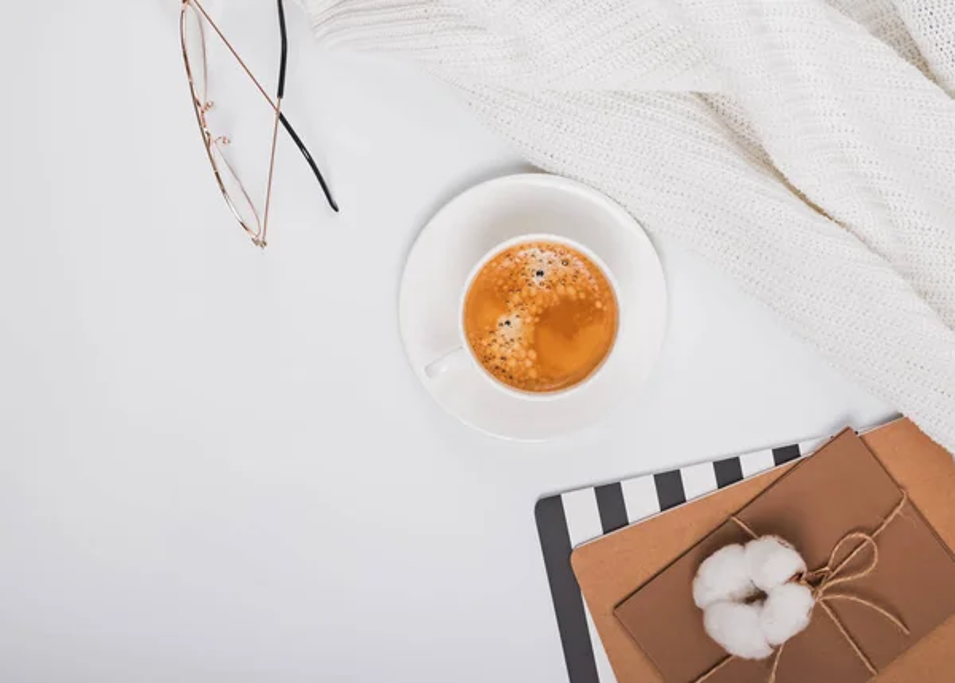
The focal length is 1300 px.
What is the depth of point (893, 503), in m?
0.702
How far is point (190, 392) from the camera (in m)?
0.725
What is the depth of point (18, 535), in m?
0.744
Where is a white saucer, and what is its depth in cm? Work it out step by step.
Position in the image: (494, 228)
Edges: (398, 304), (666, 295)
Span in pixels = √((666 - 398)² + (304 - 295)²) = 268 px
Real span ≈ 14.4 cm
Distance from the camera = focal length × real span / span in pixels = 1300 × 14.4 / 268 = 69.9 cm
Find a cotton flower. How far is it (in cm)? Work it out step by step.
Position in the image: (753, 596)
Edges: (732, 653), (775, 537)
Span in pixels = √((775 - 732)² + (653 - 537)²) = 124 px
Real span ≈ 6.5 cm
Distance from the camera = focal length × real span / span in pixels = 1300 × 6.5 / 124 = 68.1 cm
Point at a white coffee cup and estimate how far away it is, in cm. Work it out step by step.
Position in the image: (465, 347)
Edges: (430, 379), (599, 258)
Span in pixels = √((599 - 430)² + (379 - 258)²) = 208 px
Real span ≈ 10.9 cm
Distance from the camera = focal length × real span / span in pixels = 1300 × 10.9 / 208 = 68.1 cm
